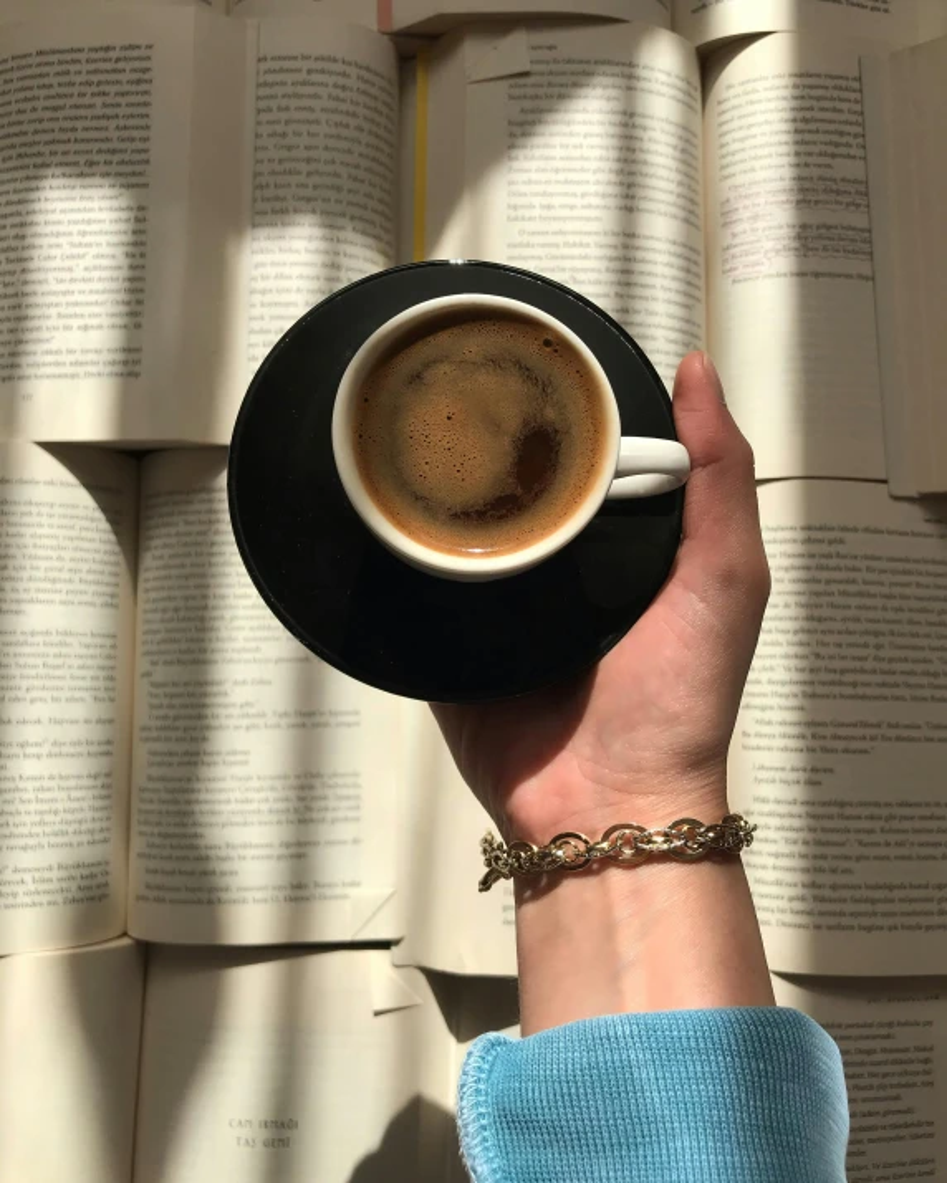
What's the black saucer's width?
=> About 4.6 inches.
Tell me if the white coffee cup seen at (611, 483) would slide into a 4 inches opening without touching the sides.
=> Yep.
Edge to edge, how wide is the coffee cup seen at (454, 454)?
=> About 2.8 inches.
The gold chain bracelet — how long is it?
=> About 2.9 inches.
